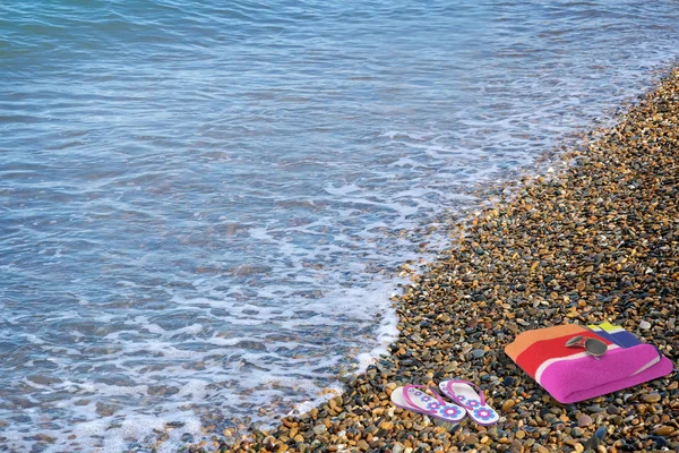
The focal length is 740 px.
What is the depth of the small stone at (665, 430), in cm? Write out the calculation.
Edges: (654, 430), (675, 431)
Physical span ≈ 10.3 cm
Apparent span = √((675 - 654)² + (431 - 430)²) = 21 px
Depth = focal length × physical span / apparent span = 740 × 10.3 / 21 = 363.0 cm
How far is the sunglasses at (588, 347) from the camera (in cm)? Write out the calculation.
Edges: (570, 339), (606, 353)
Physical span ≈ 21.9 cm
Apparent span = √((606 - 570)² + (353 - 339)²) = 39 px
Depth = focal length × physical span / apparent span = 740 × 21.9 / 39 = 415.5 cm
